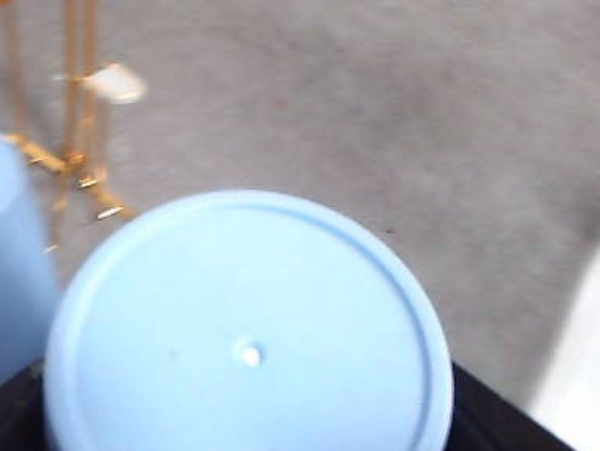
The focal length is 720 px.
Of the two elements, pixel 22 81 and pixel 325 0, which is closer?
pixel 22 81

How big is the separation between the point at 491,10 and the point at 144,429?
26.83 inches

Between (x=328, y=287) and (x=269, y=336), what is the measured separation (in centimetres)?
1.2

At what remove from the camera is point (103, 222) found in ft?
1.463

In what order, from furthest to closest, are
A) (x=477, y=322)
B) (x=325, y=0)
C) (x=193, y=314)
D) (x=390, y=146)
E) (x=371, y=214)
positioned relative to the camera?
(x=325, y=0)
(x=390, y=146)
(x=371, y=214)
(x=477, y=322)
(x=193, y=314)

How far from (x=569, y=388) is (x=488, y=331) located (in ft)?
0.184

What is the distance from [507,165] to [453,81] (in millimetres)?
94

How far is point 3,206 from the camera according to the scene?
26.1 cm

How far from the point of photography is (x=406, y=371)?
3.98 inches

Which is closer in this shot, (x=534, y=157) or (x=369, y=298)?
(x=369, y=298)

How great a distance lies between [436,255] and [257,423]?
41.7cm

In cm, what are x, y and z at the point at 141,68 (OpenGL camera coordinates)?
(-12.0, 12.0, -53.7)

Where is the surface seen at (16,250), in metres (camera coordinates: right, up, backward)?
(-0.113, -0.010, -0.279)

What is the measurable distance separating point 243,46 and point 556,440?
1.711 ft

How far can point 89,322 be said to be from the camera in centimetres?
9.6

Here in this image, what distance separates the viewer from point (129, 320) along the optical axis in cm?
9.7

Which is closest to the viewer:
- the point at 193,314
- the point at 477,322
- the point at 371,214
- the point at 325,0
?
the point at 193,314

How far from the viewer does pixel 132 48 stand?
1.800ft

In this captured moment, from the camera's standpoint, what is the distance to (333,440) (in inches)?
3.68

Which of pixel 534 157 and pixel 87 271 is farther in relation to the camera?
pixel 534 157

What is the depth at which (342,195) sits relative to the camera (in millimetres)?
510

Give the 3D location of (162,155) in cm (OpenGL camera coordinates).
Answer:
(-9.5, 4.8, -49.1)

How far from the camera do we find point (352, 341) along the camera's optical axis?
4.02 inches
